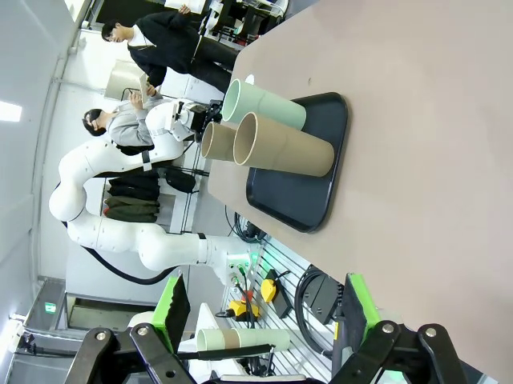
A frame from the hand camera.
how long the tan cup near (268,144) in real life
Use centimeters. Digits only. 17.2
